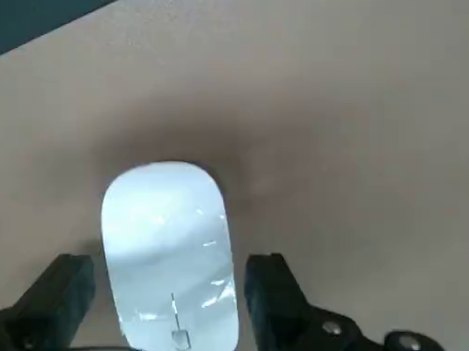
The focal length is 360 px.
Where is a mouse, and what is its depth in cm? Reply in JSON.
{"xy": [167, 244], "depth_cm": 15.5}
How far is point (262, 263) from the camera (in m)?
0.129
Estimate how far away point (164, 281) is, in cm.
16.0
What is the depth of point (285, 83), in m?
0.162
